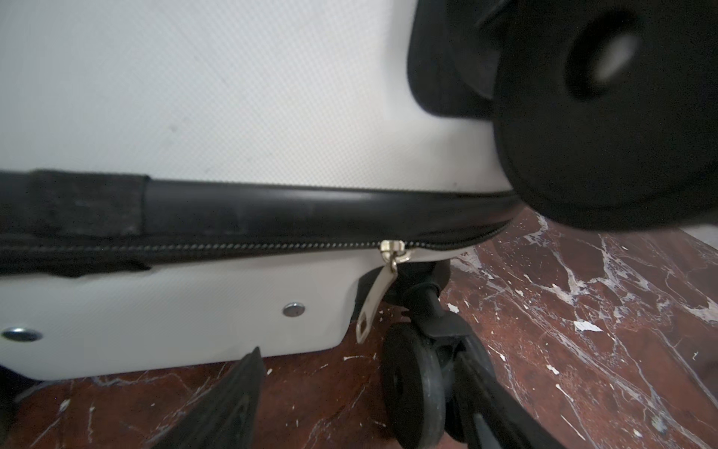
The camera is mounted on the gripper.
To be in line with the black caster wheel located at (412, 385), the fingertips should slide 2.8cm right.
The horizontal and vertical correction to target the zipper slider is 1.3cm right and 4.2cm up.
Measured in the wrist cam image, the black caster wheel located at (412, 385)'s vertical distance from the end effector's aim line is 3.5cm down.
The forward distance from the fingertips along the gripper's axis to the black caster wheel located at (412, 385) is 1.6cm.
